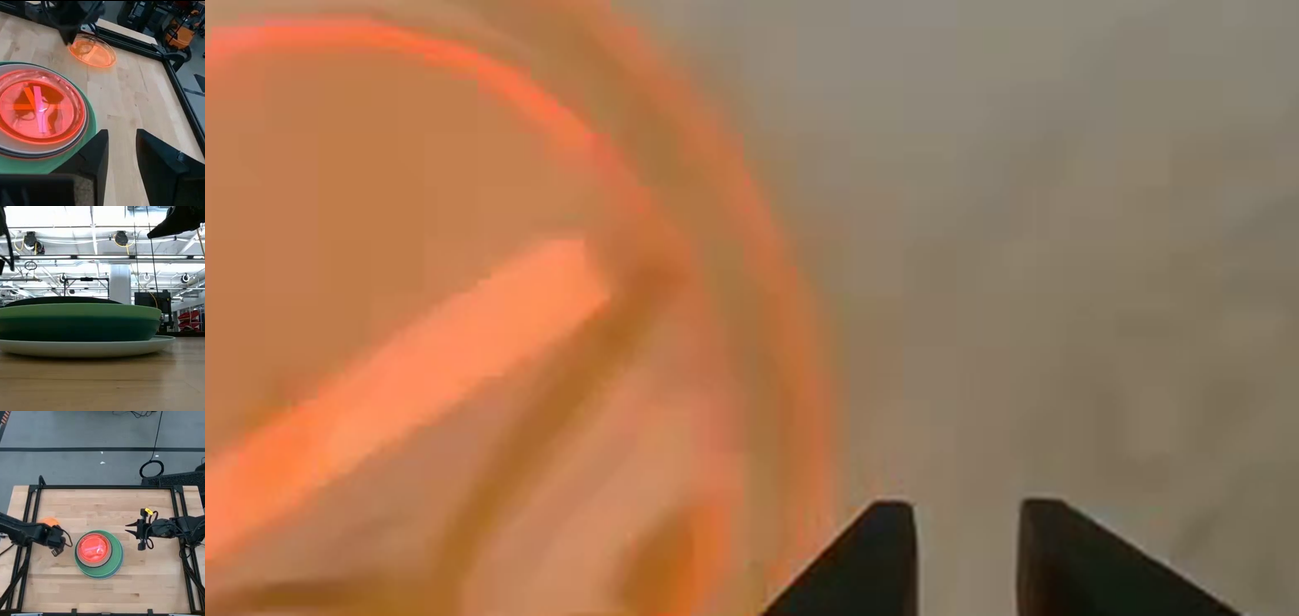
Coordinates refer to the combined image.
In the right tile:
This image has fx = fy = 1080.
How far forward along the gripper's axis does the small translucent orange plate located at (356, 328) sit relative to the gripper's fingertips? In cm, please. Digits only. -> 6.4
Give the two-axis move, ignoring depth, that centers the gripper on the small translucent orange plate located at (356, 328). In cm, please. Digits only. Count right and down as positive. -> (-8.9, -0.4)
